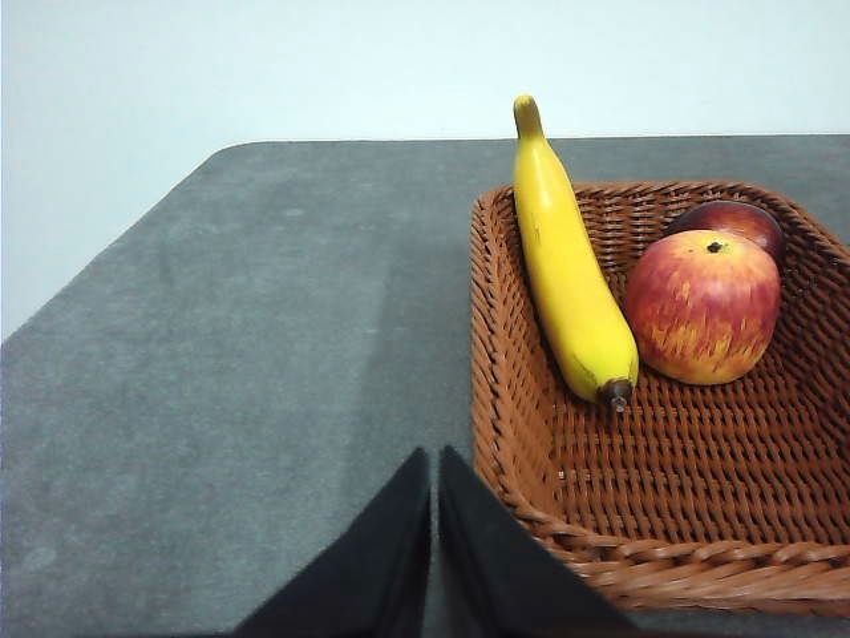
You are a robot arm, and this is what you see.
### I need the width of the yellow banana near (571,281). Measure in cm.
3.8 cm.

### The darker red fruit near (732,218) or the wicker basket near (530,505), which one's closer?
The wicker basket.

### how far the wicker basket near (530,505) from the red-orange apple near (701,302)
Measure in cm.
14.4 cm.

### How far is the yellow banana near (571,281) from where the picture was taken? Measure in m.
0.312 m.

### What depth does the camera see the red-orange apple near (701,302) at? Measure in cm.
27.5 cm.

